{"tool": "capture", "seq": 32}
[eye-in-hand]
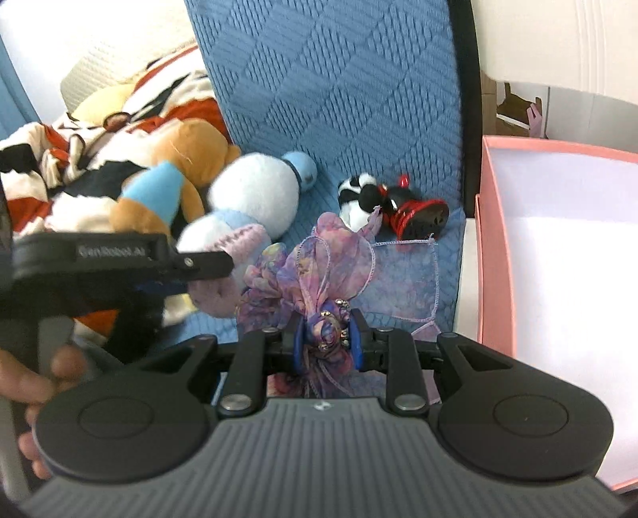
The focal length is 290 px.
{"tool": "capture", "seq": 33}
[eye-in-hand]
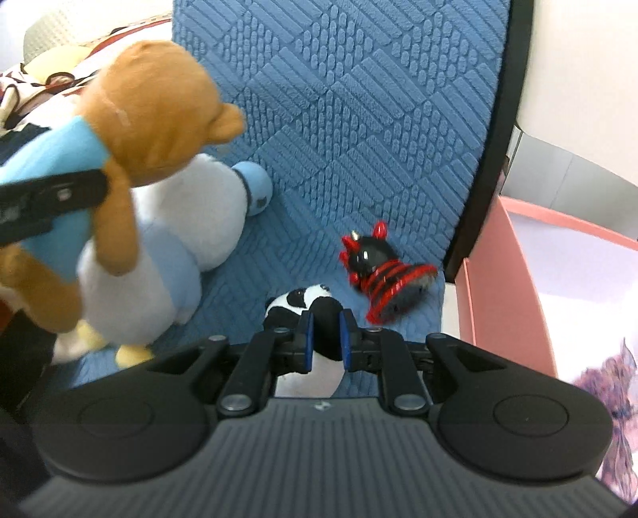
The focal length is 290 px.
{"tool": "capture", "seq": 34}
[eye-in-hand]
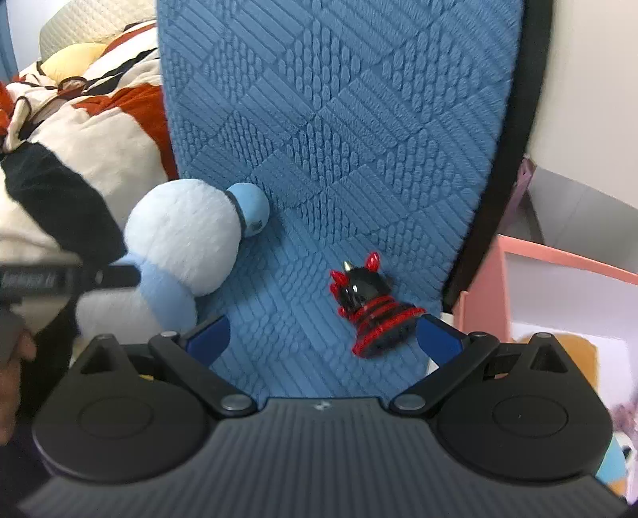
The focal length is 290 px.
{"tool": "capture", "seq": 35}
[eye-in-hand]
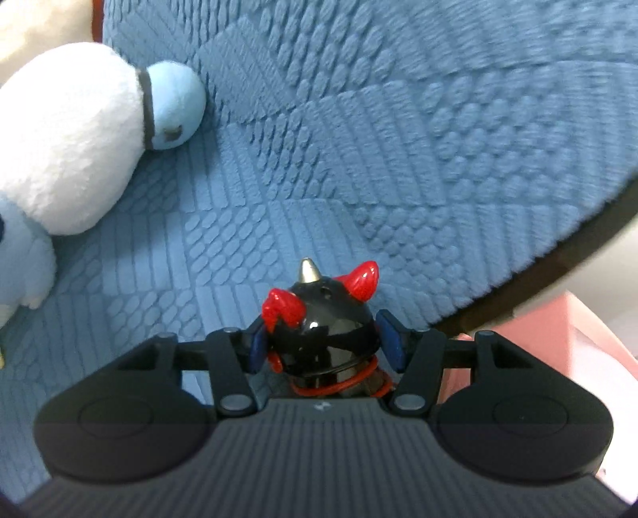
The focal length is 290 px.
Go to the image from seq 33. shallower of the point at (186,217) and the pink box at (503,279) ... pink box at (503,279)
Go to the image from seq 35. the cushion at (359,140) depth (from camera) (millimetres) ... 152
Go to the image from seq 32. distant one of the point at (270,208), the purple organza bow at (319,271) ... point at (270,208)
